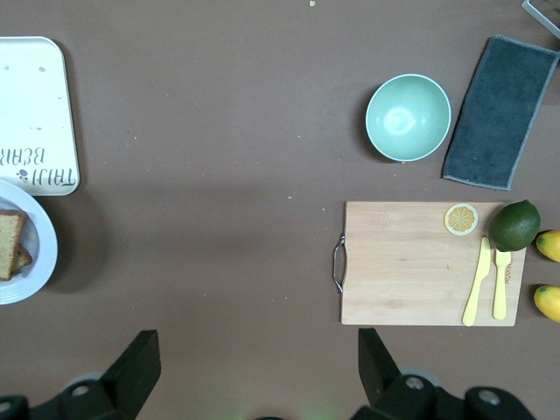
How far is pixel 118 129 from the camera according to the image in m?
0.592

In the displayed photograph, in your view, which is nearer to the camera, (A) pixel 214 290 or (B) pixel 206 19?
(B) pixel 206 19

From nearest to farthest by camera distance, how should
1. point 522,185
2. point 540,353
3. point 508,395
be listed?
point 508,395
point 522,185
point 540,353

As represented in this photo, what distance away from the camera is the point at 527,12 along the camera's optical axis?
0.546 metres

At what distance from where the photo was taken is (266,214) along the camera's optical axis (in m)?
0.616

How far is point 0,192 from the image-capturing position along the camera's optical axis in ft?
1.899

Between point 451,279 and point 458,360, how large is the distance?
174 millimetres

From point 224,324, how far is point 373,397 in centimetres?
57.7

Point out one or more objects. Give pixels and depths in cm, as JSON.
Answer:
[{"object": "cutting board", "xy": [429, 262], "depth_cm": 61.4}]

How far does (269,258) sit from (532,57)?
556 mm

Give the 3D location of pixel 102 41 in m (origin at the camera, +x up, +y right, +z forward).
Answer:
(0.287, -0.302, 0.566)

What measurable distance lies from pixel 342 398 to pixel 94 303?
0.530 m

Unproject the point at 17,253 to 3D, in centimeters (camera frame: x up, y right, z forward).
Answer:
(-7.2, -45.6, 57.7)

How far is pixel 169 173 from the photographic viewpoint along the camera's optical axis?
605mm

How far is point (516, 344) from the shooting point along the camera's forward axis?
65.0 centimetres

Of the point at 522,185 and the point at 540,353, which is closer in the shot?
the point at 522,185

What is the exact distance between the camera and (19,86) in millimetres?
580

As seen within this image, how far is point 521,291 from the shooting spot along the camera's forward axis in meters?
0.630
